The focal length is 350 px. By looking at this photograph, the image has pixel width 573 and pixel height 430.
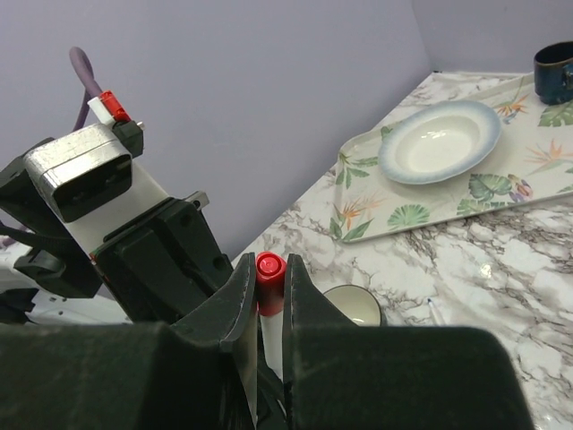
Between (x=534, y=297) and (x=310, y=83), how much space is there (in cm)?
56.3

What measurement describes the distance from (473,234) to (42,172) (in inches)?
20.94

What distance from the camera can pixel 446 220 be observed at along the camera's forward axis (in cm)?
54.8

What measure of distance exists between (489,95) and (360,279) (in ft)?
1.480

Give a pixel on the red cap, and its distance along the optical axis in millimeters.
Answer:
(269, 271), 131 millimeters

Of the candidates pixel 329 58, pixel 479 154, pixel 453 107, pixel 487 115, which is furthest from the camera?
pixel 329 58

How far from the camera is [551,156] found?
52.6 cm

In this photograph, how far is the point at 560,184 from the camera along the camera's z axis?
1.612 ft

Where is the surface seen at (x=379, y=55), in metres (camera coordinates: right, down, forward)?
(0.207, -0.371, 0.801)

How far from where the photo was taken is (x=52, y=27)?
0.520 meters

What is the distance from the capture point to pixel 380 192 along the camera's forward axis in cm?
67.3

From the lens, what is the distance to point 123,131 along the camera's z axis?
0.187m

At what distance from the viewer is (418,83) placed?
0.883 metres

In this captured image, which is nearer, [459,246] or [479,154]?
[459,246]

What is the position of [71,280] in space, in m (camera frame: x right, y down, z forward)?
(-0.185, 0.054, 0.296)

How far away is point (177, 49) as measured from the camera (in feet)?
1.997

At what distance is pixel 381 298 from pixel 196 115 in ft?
1.534

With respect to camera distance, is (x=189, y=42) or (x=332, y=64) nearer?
(x=189, y=42)
